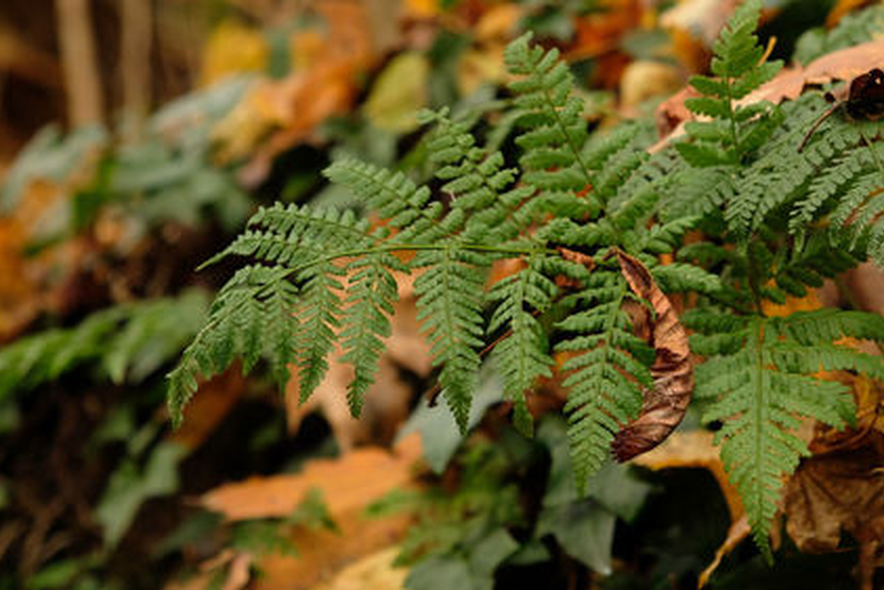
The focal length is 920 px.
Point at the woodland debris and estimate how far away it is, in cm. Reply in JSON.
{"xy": [662, 370], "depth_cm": 29.2}
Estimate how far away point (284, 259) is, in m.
0.299
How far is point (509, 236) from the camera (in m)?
0.310
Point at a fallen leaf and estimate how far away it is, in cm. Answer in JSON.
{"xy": [803, 78], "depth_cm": 35.1}
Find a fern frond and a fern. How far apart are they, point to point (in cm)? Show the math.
Fern frond: at (777, 393), depth ≈ 27.7 cm
Fern: at (462, 259), depth ≈ 29.9 cm
Offset across the image ≈ 10.3 cm
Depth offset = 29.9 − 27.7 = 2.2 cm
Total distance = √(offset across the image² + depth offset²) = √(10.3² + 2.2²) = 10.5 cm
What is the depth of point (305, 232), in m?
0.311
